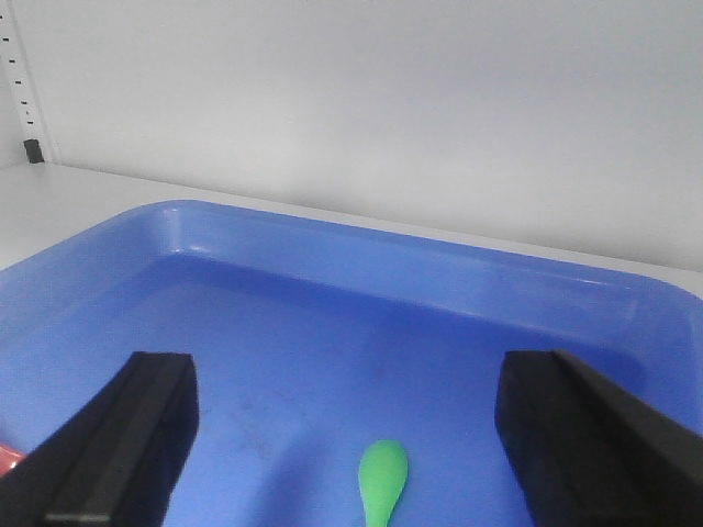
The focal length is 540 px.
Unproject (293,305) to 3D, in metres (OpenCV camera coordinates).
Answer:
(-0.031, 0.033, 0.298)

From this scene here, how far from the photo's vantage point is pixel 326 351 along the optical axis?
0.261m

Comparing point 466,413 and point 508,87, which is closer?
point 466,413

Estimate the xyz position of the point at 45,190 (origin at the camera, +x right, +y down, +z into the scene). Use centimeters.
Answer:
(-27.5, -5.1, 49.5)

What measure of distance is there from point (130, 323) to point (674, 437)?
0.267 metres

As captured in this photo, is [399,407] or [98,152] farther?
[98,152]

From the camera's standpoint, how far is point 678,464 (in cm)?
6.7

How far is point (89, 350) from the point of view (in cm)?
26.7

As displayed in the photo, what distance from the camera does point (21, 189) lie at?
0.498 meters

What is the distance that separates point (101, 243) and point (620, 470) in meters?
0.304

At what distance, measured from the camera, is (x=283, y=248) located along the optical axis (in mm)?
329

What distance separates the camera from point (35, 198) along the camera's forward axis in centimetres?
47.6

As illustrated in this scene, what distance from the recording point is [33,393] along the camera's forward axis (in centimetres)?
24.0

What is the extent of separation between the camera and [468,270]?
0.927 feet

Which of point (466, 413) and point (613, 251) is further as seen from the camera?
point (613, 251)

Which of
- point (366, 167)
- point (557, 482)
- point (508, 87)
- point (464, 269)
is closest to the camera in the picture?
point (557, 482)

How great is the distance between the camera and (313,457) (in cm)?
20.5

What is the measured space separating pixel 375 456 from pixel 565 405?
0.123 meters

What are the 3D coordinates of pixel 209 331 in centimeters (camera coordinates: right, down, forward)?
(-7.2, 4.3, 28.0)

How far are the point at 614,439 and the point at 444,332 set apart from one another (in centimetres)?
19.3

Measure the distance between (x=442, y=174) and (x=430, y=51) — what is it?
8.0 cm

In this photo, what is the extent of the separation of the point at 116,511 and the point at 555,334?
23.4 centimetres

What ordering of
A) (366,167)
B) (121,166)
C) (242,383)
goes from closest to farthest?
(242,383), (366,167), (121,166)
